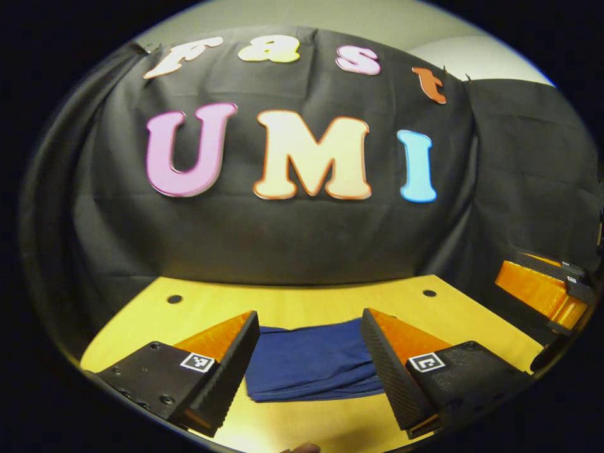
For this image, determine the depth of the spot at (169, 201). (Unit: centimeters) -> Approx. 51 cm.
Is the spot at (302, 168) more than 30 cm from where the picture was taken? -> Yes.
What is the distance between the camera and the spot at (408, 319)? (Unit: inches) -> Approx. 17 in.
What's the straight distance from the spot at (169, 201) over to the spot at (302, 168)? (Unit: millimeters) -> Approx. 417 mm.
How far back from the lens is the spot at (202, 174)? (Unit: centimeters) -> Approx. 51 cm.
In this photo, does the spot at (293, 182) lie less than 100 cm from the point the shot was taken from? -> Yes.
